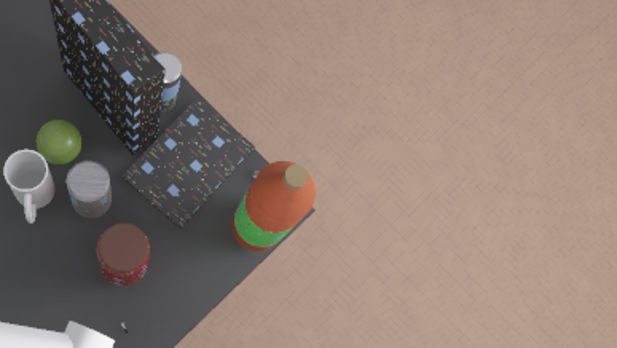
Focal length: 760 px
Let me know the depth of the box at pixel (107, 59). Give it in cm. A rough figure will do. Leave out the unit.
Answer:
100
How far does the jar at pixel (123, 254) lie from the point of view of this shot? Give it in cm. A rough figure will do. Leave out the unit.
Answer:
108
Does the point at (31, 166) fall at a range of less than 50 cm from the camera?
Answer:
No
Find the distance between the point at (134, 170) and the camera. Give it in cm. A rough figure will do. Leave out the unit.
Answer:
125
